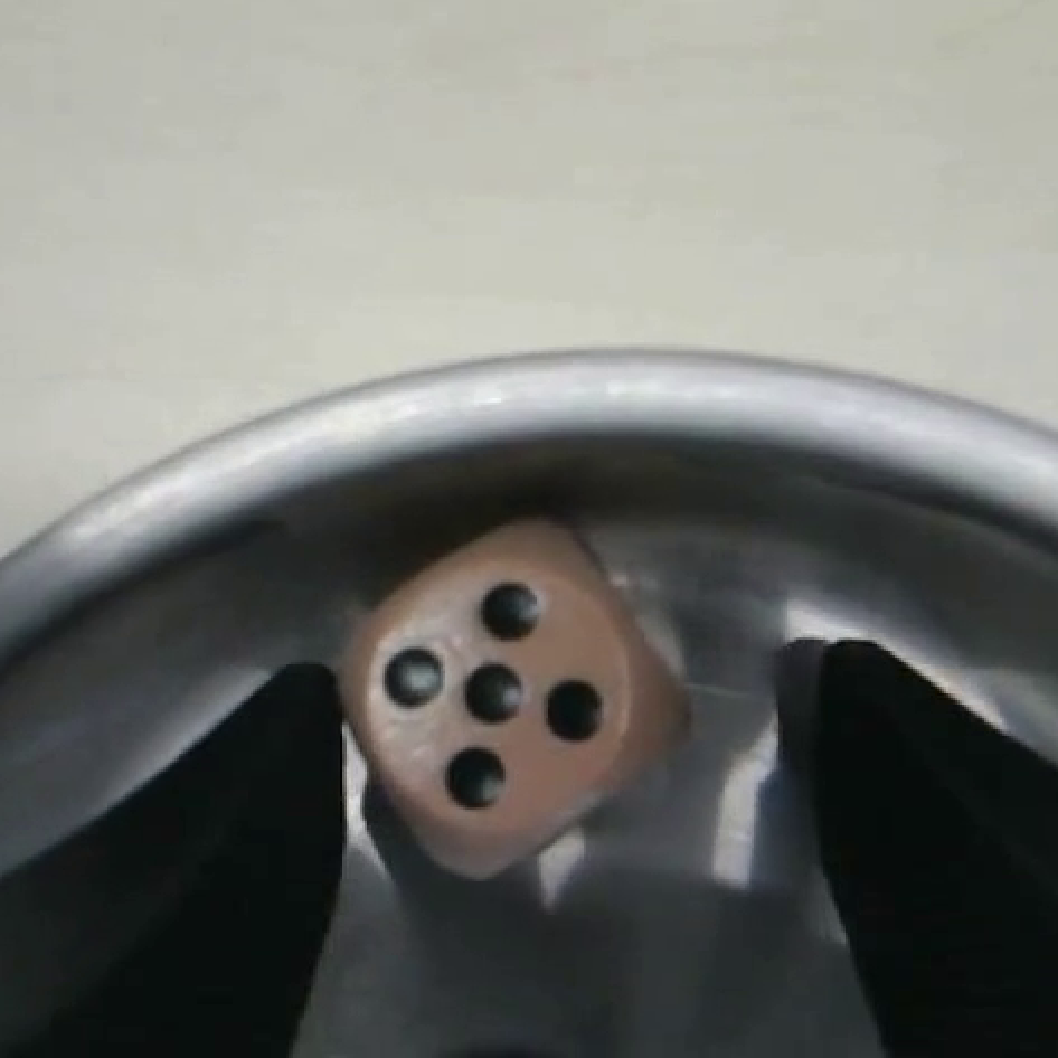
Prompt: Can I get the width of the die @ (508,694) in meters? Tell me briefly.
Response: Probably around 0.029 m.

